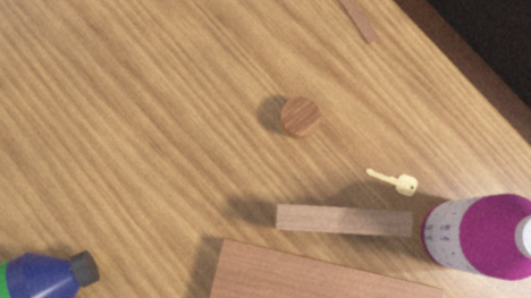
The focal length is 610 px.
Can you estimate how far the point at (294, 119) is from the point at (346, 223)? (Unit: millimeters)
Around 112 mm
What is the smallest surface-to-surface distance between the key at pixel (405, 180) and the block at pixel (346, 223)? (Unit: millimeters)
Around 19 mm
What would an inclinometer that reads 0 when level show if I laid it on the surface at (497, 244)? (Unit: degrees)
Around 63 degrees
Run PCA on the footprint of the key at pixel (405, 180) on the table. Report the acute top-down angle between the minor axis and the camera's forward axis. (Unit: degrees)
Around 21 degrees
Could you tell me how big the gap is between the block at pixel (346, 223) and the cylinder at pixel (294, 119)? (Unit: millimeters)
Around 66 mm
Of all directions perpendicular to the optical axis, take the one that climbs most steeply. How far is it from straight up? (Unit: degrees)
Around 83 degrees
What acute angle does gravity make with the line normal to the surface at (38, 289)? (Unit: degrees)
Around 36 degrees
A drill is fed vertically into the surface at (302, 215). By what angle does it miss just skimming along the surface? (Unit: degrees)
Around 90 degrees
